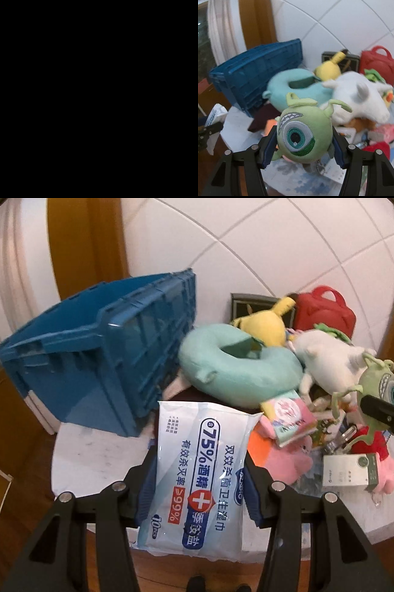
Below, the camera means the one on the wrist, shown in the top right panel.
How far into the scene is the spot at x=317, y=172, counting from the camera (cm)? Round it. Just the number.
Answer:
25
I want the one farther from the camera, the spot at x=380, y=71 or the green one-eyed monster plush located at x=303, y=134.
Answer:
spot at x=380, y=71
I want the one farther from the camera, the spot at x=260, y=49 or the spot at x=248, y=109.
Answer:
spot at x=260, y=49
What's the camera depth reading for the spot at x=331, y=75 (cm)? Round it. Just the number.
Answer:
42
Estimate how far from the lens the spot at x=263, y=110 is. Use cm. Round it. Just the number.
Answer:
45
How far is the green one-eyed monster plush located at x=303, y=134 away from the spot at x=260, y=49 (cm)? Round it. Just the number.
Answer:
91
What distance is the spot at x=258, y=74 from the camera at (cm)? Round it. Just the number.
Answer:
41
